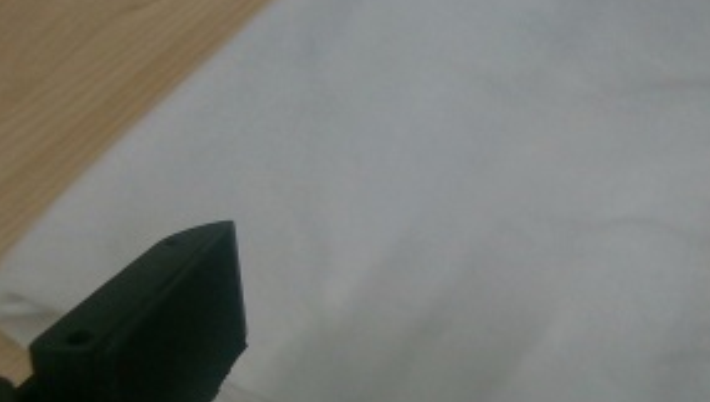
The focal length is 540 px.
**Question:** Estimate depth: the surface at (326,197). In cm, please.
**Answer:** 16.7 cm

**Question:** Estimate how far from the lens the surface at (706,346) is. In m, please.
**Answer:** 0.138 m

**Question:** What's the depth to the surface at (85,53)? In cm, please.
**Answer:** 19.7 cm

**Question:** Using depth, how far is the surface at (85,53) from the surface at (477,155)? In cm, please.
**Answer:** 13.8 cm

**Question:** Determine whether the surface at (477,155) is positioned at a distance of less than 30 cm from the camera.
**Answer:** yes

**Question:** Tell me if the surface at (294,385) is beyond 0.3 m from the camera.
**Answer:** no

